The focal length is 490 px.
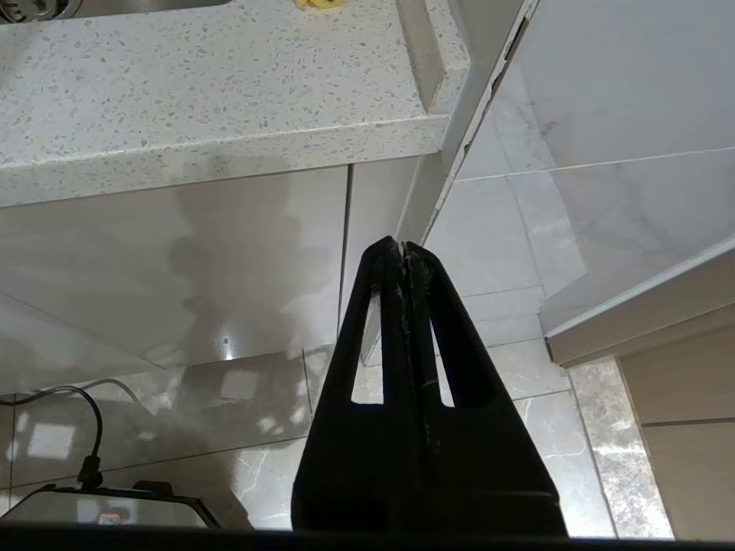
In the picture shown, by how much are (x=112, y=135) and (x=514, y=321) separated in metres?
0.641

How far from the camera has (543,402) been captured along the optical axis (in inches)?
36.32

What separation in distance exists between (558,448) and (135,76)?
2.951 feet

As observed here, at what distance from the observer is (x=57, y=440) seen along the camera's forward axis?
2.908 feet

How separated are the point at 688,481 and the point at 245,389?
78.4 centimetres

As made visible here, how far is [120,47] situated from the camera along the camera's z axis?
0.945ft

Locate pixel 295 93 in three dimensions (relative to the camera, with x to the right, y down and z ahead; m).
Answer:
(-0.041, -0.104, 0.280)

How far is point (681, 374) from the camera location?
2.606 feet

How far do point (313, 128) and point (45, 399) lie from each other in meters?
0.914

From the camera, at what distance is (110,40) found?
28.9 cm

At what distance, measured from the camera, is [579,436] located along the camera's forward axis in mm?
908

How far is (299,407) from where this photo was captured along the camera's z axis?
91.0cm

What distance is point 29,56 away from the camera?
0.916 feet

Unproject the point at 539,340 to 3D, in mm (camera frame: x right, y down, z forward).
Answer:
(327, 124, 947)

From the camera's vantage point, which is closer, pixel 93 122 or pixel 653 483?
pixel 93 122

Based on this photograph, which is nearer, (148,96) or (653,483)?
(148,96)

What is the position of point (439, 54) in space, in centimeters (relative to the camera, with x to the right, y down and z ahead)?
(3.7, -11.2, 25.0)

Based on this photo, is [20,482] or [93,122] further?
[20,482]

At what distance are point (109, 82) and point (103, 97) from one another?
0.035 feet

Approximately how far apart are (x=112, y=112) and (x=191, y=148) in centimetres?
5.1

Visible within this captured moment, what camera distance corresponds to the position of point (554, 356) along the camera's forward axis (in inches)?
36.73
